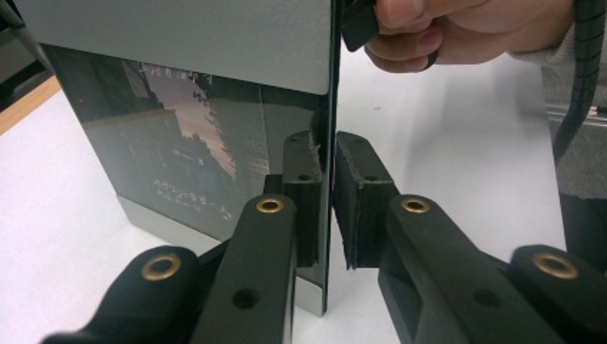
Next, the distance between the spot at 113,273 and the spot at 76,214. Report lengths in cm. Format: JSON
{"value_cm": 7.4}

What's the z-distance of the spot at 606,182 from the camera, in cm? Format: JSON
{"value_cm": 82.3}

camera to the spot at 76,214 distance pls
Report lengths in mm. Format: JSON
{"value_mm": 246}

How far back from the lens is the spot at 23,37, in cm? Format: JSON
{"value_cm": 139.5}

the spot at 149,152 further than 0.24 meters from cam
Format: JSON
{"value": false}

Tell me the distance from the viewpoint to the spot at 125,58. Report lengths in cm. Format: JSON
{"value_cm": 11.7}

